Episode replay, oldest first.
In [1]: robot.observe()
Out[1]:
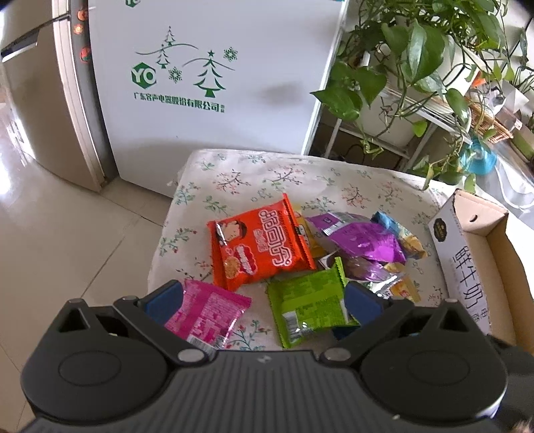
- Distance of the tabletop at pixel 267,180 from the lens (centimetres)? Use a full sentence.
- The depth of the tabletop at pixel 267,180 is 38.0 centimetres.
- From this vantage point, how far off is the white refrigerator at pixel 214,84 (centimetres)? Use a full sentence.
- From the lens, the white refrigerator at pixel 214,84 is about 37.1 centimetres away.
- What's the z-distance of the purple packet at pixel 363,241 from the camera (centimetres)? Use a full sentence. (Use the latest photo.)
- The purple packet at pixel 363,241 appears at a camera distance of 23.3 centimetres.
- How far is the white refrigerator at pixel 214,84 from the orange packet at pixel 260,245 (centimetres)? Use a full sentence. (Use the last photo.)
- In the real scene, the white refrigerator at pixel 214,84 and the orange packet at pixel 260,245 are separated by 29.9 centimetres, point to point.
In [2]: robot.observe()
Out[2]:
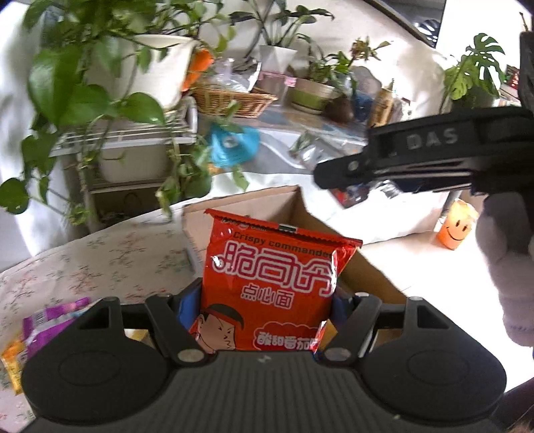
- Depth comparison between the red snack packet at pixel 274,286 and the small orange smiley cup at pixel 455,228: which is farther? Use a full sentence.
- Given the red snack packet at pixel 274,286 and the small orange smiley cup at pixel 455,228, the farther one from the lens is the small orange smiley cup.
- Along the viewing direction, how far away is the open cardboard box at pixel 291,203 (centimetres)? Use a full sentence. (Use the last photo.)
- The camera sees the open cardboard box at pixel 291,203 at a depth of 40.1 centimetres.
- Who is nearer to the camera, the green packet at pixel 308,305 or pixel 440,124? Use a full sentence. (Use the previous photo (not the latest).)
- Comparing the green packet at pixel 308,305 with pixel 440,124, the nearer to the camera is the green packet at pixel 308,305.
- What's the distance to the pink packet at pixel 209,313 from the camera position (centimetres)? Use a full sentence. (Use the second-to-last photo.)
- Along the camera's viewing axis, the pink packet at pixel 209,313 is 21.9 centimetres out.
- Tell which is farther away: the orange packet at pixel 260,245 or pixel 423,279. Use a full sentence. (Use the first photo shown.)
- Depth comparison of the orange packet at pixel 260,245 and pixel 423,279: the farther is pixel 423,279.
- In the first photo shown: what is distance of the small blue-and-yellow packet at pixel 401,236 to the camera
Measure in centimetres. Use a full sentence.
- From where the picture was taken, the small blue-and-yellow packet at pixel 401,236 is about 26.9 centimetres away.
